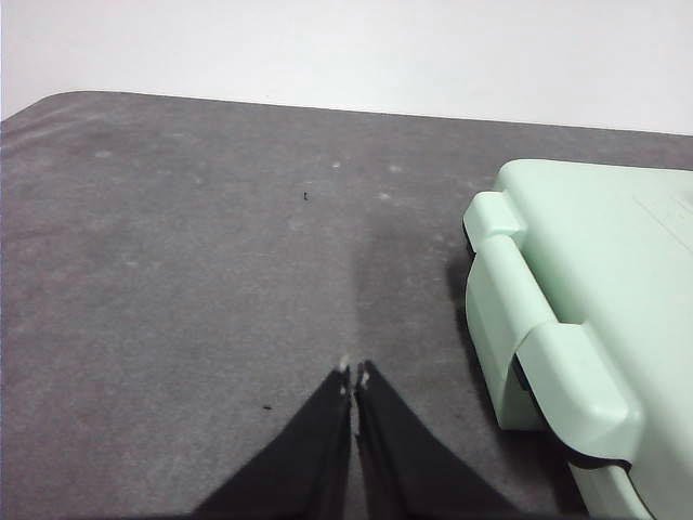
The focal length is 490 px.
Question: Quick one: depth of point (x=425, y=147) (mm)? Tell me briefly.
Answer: Looking through the camera, point (x=425, y=147) is about 586 millimetres away.

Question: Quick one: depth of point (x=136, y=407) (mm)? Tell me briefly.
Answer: Point (x=136, y=407) lies at roughly 245 millimetres from the camera.

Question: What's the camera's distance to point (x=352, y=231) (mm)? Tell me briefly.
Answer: Seen from the camera, point (x=352, y=231) lies at a depth of 408 millimetres.

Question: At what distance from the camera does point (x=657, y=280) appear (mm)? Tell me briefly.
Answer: The distance from the camera to point (x=657, y=280) is 221 millimetres.

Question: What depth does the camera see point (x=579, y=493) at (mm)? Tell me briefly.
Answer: From where the picture was taken, point (x=579, y=493) is about 224 millimetres away.

